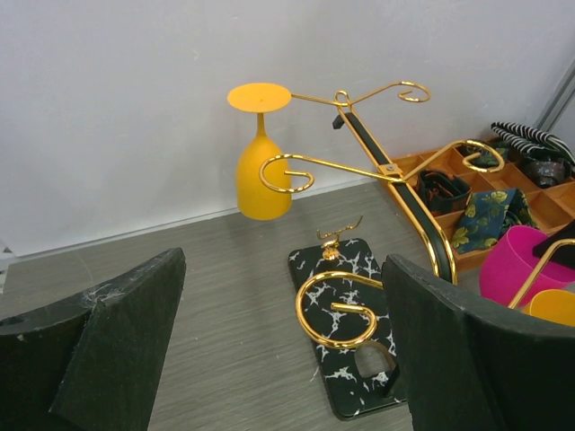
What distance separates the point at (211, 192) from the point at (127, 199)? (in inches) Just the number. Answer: 5.8
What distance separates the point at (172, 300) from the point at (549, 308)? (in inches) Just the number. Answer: 17.1
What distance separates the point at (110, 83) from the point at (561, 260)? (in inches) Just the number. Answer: 24.1
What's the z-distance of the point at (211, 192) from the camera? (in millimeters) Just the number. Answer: 663
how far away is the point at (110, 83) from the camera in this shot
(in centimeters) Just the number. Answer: 47.2
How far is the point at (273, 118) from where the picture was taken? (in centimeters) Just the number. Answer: 59.5
